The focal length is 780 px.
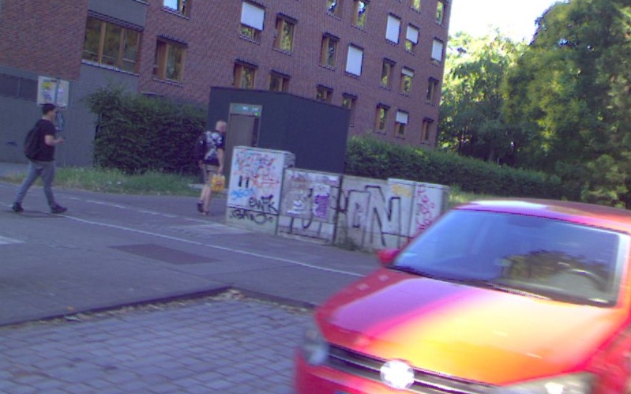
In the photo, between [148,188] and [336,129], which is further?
[336,129]

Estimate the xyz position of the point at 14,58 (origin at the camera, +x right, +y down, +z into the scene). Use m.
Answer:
(-10.95, -4.83, 27.93)

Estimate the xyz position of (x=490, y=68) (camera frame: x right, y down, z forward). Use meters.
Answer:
(17.41, -12.43, 77.94)

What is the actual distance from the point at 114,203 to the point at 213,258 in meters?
6.72

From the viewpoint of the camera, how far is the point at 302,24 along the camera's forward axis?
4409cm

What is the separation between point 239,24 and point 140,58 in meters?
7.25

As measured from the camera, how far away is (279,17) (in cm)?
4193

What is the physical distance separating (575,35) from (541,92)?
11.5ft

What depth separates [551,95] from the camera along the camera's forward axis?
112 feet

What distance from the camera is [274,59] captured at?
42039mm

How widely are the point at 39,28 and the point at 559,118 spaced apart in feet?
70.4

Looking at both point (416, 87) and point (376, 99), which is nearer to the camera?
point (376, 99)

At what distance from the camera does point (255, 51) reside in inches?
1595

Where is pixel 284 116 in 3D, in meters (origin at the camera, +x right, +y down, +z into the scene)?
(-0.87, -2.16, 21.63)

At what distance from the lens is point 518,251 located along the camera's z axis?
459 centimetres

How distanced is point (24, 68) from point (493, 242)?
2689cm

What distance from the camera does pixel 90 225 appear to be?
12515 millimetres

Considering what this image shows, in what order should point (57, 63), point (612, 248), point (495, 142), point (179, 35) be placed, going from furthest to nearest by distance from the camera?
point (495, 142) > point (179, 35) > point (57, 63) > point (612, 248)

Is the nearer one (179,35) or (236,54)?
(179,35)

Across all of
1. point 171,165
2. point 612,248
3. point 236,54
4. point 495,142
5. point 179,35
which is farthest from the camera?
point 495,142

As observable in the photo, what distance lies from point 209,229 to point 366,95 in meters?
39.1

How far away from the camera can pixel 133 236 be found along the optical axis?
11737 millimetres

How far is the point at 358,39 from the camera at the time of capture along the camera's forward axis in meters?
50.0
